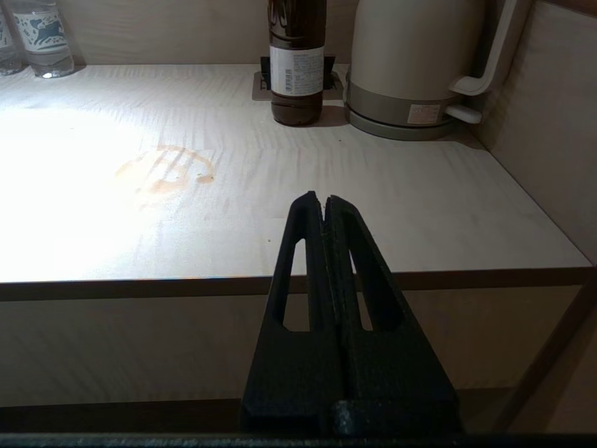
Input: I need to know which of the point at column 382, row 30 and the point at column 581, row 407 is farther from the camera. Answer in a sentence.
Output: Depth comparison of the point at column 382, row 30 and the point at column 581, row 407: the farther is the point at column 382, row 30.
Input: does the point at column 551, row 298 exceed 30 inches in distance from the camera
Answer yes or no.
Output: No.
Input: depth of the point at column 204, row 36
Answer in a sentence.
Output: The point at column 204, row 36 lies at roughly 26.6 inches from the camera.
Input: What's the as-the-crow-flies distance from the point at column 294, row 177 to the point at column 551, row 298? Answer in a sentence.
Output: A string stretched from the point at column 294, row 177 to the point at column 551, row 298 would measure 10.1 inches.
